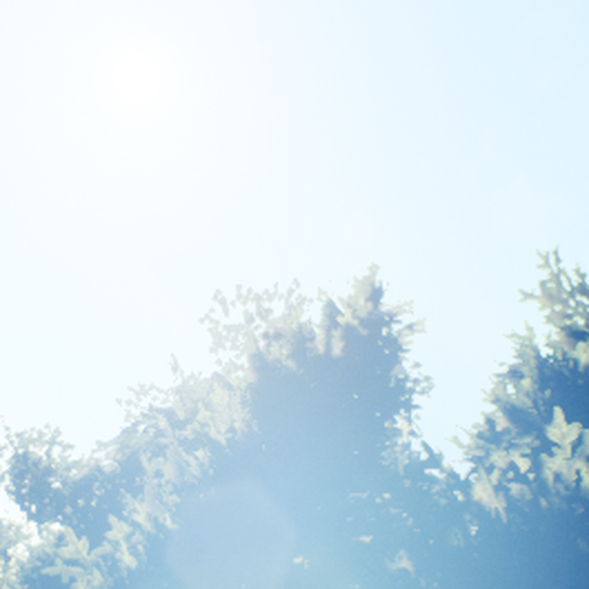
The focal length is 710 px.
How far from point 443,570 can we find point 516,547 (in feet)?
4.56

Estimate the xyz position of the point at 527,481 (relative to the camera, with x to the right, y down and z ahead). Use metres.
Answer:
(2.97, 2.49, 9.25)

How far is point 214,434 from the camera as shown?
1024 cm

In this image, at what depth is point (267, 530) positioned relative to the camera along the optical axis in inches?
405

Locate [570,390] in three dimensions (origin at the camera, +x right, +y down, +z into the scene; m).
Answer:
(3.99, 1.54, 10.92)

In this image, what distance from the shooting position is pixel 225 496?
966 centimetres

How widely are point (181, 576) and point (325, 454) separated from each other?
8.93 ft

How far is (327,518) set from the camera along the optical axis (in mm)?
10554

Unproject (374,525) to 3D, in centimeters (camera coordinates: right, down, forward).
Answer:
(127, 376, 1107)

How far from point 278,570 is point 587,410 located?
208 inches

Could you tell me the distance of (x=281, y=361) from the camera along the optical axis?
465 inches

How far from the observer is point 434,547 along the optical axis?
32.2 ft

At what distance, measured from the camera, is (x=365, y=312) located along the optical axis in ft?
43.5

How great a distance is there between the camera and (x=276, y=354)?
1190 cm

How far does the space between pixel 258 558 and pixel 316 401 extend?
108 inches

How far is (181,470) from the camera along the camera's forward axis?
36.1ft
